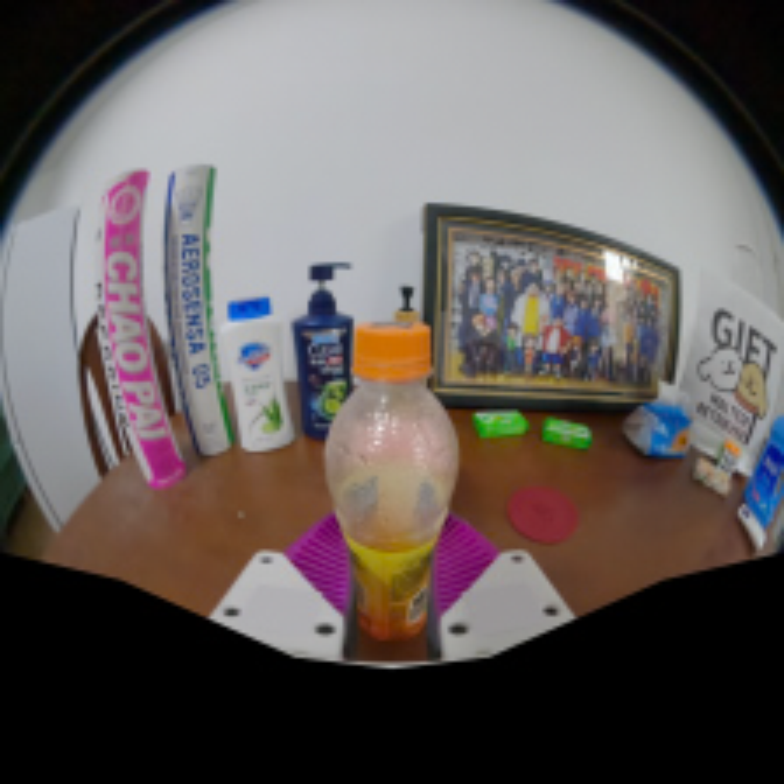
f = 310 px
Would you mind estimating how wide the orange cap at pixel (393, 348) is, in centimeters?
1.5 cm
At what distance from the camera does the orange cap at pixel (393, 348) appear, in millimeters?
87 mm
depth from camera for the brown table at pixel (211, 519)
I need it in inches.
10.6 in
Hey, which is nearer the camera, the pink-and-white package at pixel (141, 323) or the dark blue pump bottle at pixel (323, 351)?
the pink-and-white package
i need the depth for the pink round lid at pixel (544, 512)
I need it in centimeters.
29.7 cm
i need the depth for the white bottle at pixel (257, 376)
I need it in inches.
14.1 in
